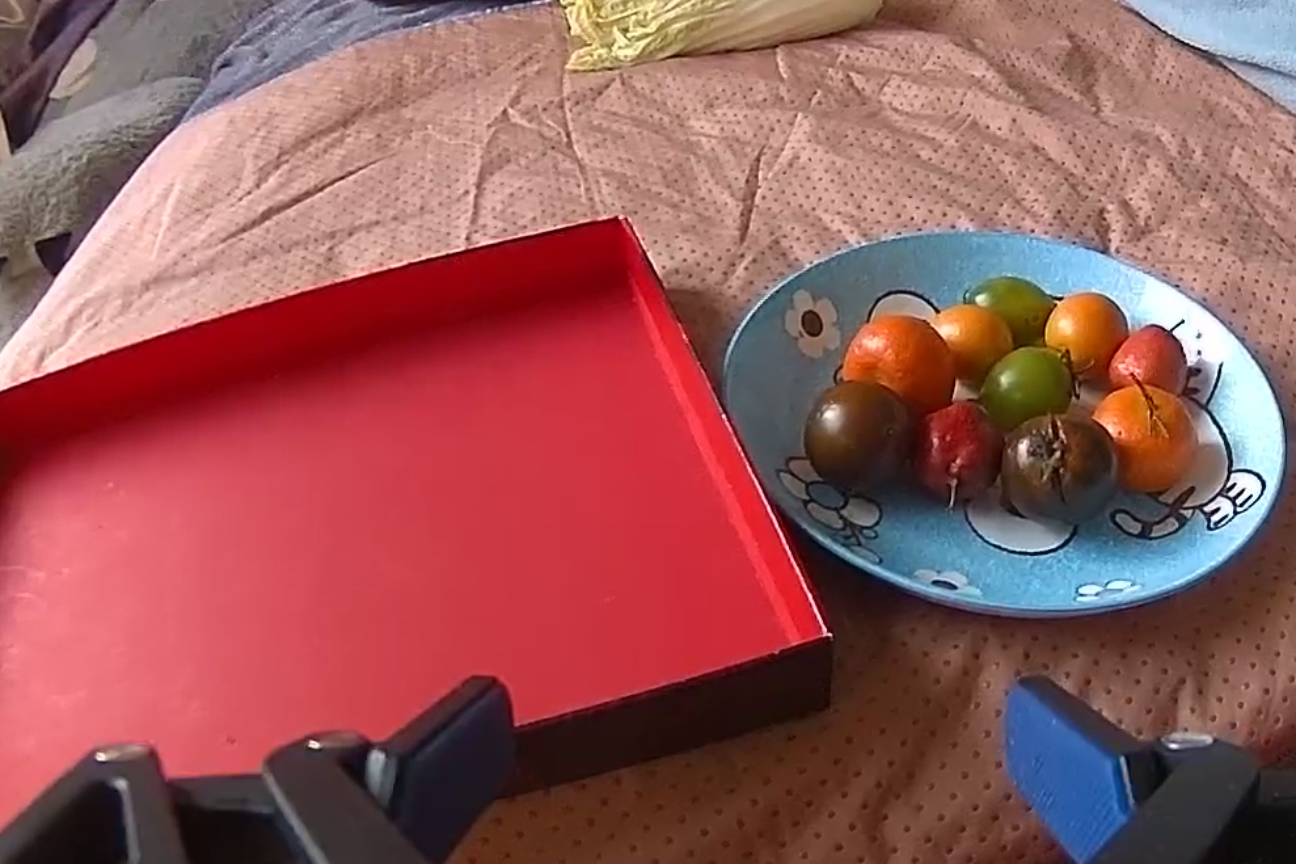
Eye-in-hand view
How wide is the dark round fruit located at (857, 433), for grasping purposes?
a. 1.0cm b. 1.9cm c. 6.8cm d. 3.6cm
d.
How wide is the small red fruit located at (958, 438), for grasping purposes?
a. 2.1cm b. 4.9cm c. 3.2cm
c.
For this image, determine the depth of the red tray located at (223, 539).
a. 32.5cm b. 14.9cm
a.
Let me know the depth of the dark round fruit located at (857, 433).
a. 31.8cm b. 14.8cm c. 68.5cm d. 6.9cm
a.
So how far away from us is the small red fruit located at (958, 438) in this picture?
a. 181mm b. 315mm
b.
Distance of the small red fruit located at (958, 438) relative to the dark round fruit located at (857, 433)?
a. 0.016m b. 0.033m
b.
